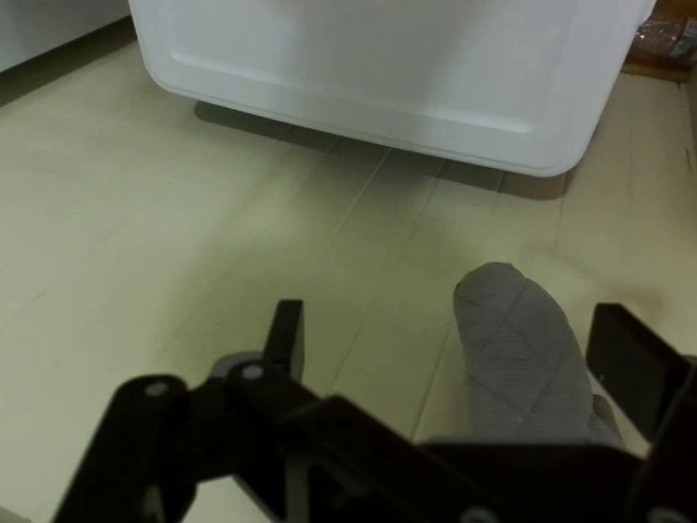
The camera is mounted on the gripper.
How far apart, point to point, are the surface at <333, 193> and the surface at <48, 330>? Reply in plain English.
=> Approximately 0.367 meters.
How far apart, point to point, are the surface at <129, 119> and the surface at <88, 134>? Reply in plain English.
=> Approximately 0.067 meters.
How far apart, point to point, are the surface at <686, 271> and the surface at <109, 225>? Reply in plain English.
=> Approximately 0.672 meters.
From where this photo was taken, how far away is the surface at <109, 225>? Reply in plain English.
=> The camera is 0.654 meters from the surface at <109, 225>.
Of the surface at <20, 211> and the surface at <88, 134>, which is a longer way from the camera? Reply in plain English.
=> The surface at <88, 134>, by depth.
